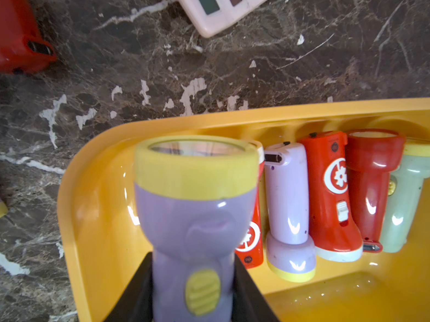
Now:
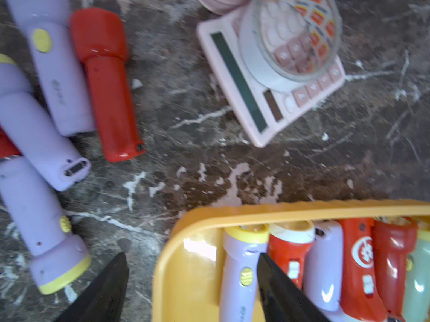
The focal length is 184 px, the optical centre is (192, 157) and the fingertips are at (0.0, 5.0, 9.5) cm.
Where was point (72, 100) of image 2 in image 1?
out of view
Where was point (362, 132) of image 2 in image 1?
[347, 33]
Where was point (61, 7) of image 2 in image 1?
out of view
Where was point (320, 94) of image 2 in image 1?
out of view
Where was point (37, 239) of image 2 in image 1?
out of view
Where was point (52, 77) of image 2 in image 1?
out of view
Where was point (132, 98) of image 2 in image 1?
out of view
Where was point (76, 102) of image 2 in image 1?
out of view
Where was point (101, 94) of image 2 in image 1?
out of view
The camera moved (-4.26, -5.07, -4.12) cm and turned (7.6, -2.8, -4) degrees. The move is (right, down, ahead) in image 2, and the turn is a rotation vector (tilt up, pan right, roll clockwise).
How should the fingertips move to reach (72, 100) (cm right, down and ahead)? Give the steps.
In image 1: out of view, so can't triangulate
Depth: about 15.9 cm
Right of the camera: about -10.4 cm
Down from the camera: about -4.6 cm
Offset = (right, down, depth) - fingertips = (-10.4, -4.6, 15.9) - (0.0, 5.0, 9.5) = (-10.4, -9.6, 6.4) cm
Would the fingertips close on that exact spot? no
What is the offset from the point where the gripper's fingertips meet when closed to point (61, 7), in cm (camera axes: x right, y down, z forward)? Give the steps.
In image 1: out of view, so can't triangulate
Depth: about 15.6 cm
Right of the camera: about -11.1 cm
Down from the camera: about -12.0 cm
Offset = (right, down, depth) - fingertips = (-11.1, -12.0, 15.6) - (0.0, 5.0, 9.5) = (-11.1, -17.0, 6.1) cm
Would the fingertips close on that exact spot? no
